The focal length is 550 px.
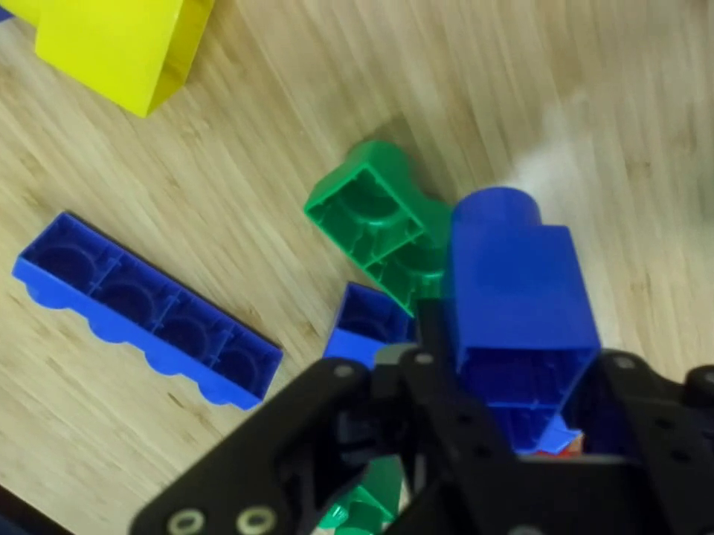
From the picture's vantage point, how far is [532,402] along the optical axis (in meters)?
0.138

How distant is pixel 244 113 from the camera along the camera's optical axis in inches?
8.61

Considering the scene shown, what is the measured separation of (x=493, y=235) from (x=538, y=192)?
7.4cm

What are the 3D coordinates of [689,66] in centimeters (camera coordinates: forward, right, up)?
(17.2, 10.9, 6.6)

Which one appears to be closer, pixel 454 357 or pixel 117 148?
pixel 454 357

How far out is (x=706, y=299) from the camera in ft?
0.741

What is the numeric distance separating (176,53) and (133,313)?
0.134 metres

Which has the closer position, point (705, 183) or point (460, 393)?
point (460, 393)

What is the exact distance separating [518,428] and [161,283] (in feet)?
0.659

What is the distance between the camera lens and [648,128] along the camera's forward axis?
7.35 inches

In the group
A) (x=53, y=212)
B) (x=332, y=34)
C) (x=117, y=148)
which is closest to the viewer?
(x=332, y=34)

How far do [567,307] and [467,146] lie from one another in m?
0.094

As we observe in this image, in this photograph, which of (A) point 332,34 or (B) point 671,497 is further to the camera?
(A) point 332,34

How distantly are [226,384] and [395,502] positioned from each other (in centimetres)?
13.3

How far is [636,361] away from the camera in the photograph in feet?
0.404

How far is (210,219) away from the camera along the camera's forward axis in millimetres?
258

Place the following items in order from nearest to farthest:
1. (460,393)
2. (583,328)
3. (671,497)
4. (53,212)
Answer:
1. (671,497)
2. (460,393)
3. (583,328)
4. (53,212)

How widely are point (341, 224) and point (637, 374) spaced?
0.119 metres

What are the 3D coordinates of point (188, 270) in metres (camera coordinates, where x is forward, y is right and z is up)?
(0.282, -0.084, -0.001)

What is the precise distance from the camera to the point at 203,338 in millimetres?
285

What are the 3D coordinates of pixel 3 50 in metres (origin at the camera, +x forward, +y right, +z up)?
(0.225, -0.137, 0.084)

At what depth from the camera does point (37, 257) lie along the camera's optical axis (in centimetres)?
25.7

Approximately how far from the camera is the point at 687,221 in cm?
20.6
